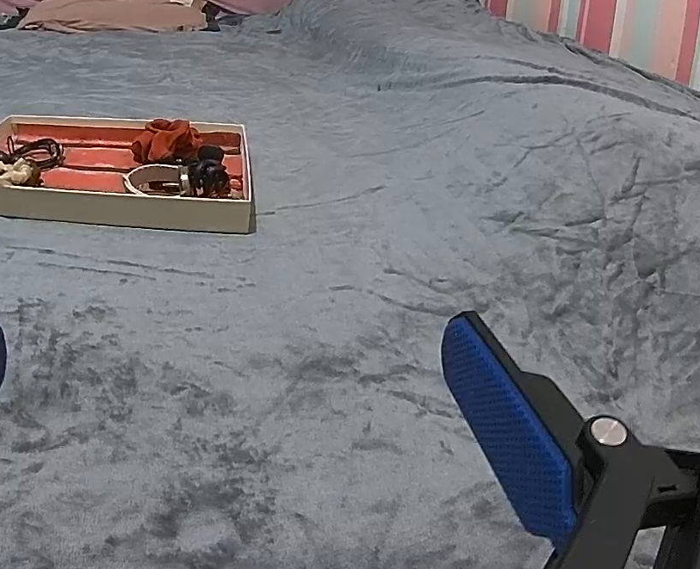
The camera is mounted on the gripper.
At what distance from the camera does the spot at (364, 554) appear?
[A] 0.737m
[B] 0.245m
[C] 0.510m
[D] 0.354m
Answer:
B
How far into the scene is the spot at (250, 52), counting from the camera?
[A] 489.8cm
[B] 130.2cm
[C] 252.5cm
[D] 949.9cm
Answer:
B
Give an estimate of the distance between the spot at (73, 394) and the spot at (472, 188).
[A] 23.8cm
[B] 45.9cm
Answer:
B
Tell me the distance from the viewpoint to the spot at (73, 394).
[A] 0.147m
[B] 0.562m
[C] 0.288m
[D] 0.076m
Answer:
C
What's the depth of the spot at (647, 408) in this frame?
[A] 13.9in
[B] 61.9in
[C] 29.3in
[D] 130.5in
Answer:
A
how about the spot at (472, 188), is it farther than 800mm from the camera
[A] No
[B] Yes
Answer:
A
